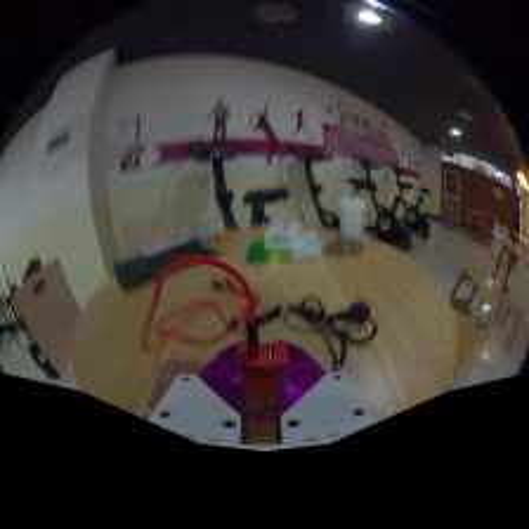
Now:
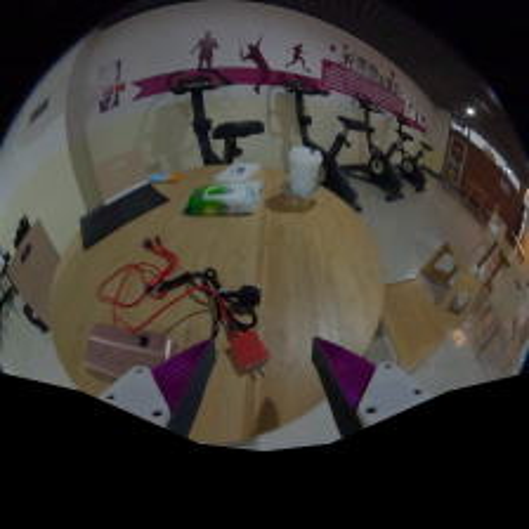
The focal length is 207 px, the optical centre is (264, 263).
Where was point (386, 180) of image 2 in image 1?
[395, 235]
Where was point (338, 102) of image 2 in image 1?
[341, 166]
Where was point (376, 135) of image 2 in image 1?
[379, 193]
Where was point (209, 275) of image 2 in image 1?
[307, 303]
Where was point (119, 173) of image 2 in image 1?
[145, 237]
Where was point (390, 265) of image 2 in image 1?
hidden
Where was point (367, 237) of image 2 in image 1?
[416, 265]
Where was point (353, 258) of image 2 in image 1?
[415, 280]
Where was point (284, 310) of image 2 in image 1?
[387, 323]
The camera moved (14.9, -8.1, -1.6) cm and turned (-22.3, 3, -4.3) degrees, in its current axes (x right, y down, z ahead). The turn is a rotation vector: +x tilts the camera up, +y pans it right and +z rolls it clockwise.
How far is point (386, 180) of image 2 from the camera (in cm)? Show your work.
In image 1: (395, 235)
Lens distortion: too large to triangulate
Depth by eye ≈ 253.1 cm
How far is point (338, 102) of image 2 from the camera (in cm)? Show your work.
In image 1: (341, 166)
Lens distortion: too large to triangulate
Depth by eye ≈ 204.4 cm
